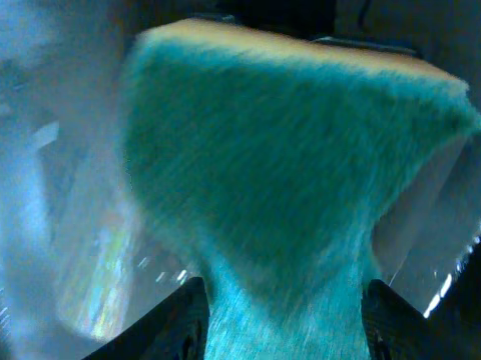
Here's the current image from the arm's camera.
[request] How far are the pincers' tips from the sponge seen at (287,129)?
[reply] Estimated at 55 millimeters.
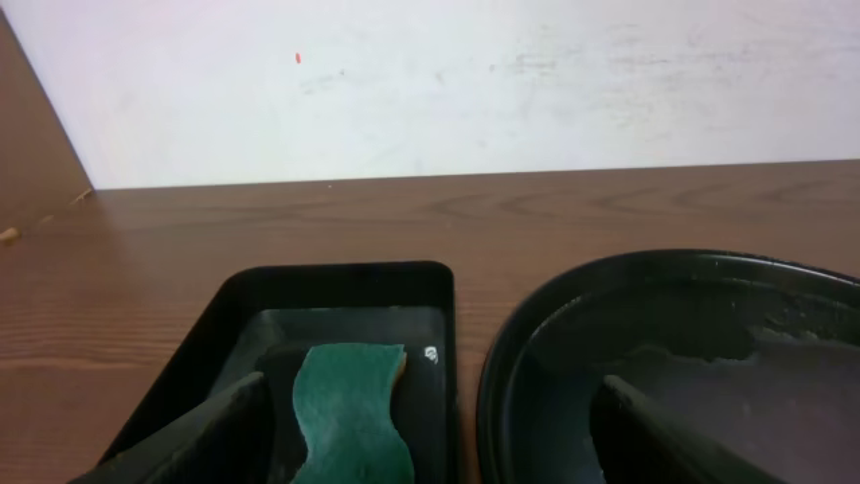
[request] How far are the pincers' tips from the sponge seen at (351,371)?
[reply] Estimated at 197 millimeters.
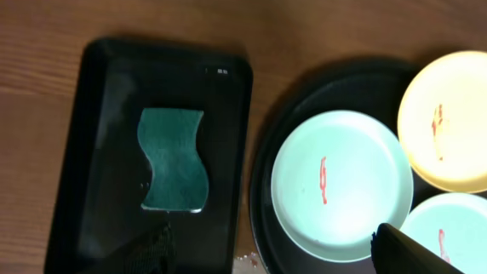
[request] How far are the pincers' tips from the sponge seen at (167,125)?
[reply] Estimated at 253 millimeters.
